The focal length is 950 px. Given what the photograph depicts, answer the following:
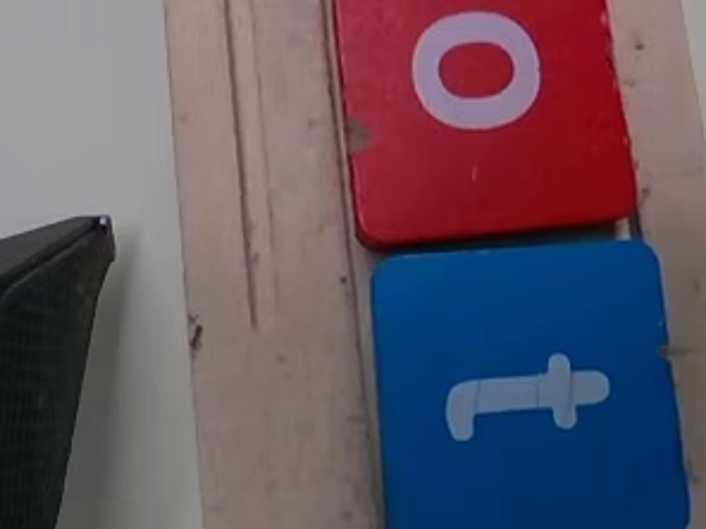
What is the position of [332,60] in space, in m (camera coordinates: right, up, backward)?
(-0.002, 0.025, -0.113)

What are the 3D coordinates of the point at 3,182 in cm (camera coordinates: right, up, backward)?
(-4.3, 1.0, -11.5)

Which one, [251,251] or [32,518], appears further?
[251,251]

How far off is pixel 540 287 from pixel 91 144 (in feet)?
0.185

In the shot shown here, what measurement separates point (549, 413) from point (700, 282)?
0.087ft

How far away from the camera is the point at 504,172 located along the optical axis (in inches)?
4.08

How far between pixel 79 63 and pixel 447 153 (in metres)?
0.048

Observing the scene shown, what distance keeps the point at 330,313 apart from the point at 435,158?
0.022 meters

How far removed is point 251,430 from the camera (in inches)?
4.33

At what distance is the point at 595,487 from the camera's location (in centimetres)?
9.9

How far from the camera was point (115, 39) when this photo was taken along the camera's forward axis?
0.116 meters

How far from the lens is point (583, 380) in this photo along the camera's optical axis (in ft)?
0.327

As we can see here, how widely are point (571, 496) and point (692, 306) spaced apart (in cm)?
2.8

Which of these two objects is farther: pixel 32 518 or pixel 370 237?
pixel 370 237

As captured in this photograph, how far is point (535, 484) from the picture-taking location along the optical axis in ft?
0.325

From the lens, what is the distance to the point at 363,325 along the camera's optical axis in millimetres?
108

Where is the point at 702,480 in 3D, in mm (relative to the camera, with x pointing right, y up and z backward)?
(39, -24, -107)

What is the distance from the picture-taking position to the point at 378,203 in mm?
103

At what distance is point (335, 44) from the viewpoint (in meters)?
0.112

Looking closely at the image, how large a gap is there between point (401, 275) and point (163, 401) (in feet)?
0.106
